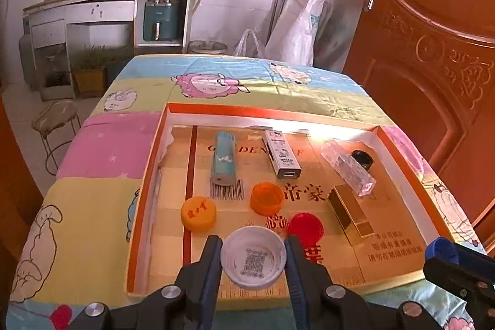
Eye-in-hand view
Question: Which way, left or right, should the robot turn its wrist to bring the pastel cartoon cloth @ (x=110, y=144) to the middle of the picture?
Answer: Left

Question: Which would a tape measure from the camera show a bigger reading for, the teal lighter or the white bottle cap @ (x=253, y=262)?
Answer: The teal lighter

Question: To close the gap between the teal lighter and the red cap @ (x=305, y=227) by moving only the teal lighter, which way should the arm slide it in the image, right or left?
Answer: Right

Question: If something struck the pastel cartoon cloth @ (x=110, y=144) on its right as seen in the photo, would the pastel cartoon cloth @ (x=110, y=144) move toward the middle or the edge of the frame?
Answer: The edge

